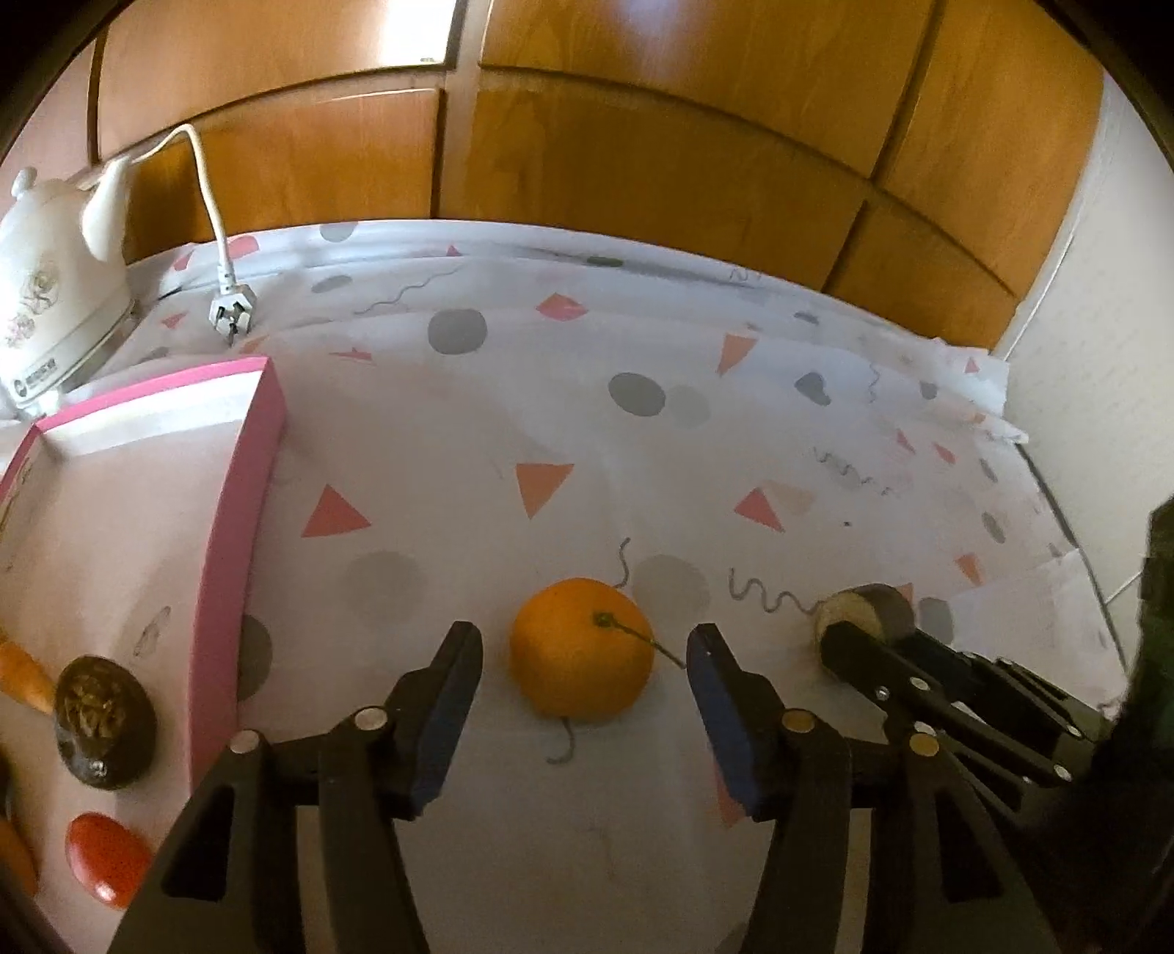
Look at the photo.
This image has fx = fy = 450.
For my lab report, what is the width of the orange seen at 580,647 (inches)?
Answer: Approximately 1.6 in.
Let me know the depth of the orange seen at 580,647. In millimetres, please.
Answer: Approximately 114 mm.
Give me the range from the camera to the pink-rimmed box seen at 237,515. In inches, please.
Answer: Approximately 4.5 in.
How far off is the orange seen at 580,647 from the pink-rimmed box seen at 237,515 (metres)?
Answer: Approximately 0.115 m.
